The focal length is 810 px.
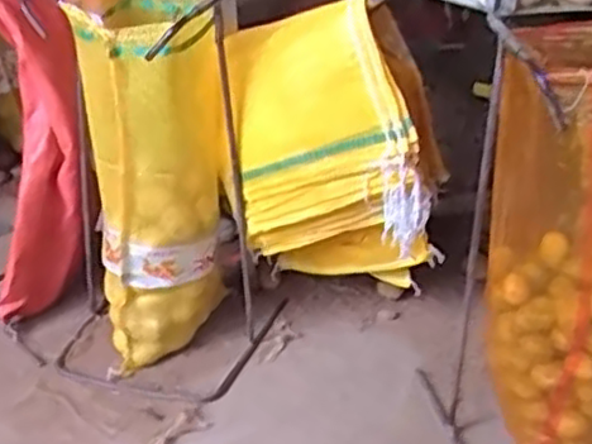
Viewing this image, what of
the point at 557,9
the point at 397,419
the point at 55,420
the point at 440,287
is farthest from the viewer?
the point at 440,287

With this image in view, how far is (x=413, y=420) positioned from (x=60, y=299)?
2.646 ft

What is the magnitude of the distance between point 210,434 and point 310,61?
688 mm

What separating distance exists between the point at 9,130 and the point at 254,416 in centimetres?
129.1

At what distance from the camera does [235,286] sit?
72.47 inches

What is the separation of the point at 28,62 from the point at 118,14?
183mm

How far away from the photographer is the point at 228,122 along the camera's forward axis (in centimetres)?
148.3

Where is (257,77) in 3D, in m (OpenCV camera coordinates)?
(-0.067, -0.254, 1.436)

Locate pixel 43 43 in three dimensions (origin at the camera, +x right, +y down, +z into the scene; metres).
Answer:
(-0.443, -0.314, 1.462)

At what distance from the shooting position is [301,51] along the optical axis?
135.5 centimetres

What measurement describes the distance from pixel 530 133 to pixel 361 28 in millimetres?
346

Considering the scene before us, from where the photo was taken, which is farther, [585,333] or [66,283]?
[66,283]

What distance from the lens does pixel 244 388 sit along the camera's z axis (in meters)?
1.543

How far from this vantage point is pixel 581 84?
0.983m

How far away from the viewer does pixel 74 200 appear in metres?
1.658

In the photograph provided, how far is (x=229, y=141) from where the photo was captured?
4.901 ft

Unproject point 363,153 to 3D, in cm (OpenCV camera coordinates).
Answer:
(11.1, -11.2, 132.4)

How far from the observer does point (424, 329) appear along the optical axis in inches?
66.09

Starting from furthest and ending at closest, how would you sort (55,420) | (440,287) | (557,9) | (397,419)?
(440,287) → (55,420) → (397,419) → (557,9)

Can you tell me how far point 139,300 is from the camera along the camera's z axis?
5.102 ft

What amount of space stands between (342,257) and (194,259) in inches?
12.16

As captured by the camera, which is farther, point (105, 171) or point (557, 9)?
point (105, 171)

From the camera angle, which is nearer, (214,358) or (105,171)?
(105,171)
